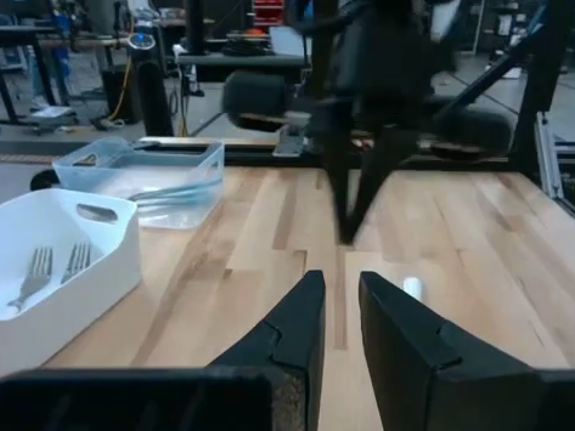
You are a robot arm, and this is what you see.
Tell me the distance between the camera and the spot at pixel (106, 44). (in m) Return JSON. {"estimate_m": 4.3}
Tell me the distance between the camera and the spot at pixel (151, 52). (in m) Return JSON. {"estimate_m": 1.8}
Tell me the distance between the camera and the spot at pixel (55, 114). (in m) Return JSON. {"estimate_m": 4.0}
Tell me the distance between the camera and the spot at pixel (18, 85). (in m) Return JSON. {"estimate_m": 4.4}
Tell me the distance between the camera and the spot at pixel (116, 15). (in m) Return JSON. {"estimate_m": 4.8}
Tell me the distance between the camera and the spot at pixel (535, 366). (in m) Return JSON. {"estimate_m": 0.3}
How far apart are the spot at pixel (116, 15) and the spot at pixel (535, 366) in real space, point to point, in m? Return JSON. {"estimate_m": 5.6}
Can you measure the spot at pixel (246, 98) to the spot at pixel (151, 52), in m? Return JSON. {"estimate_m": 1.8}
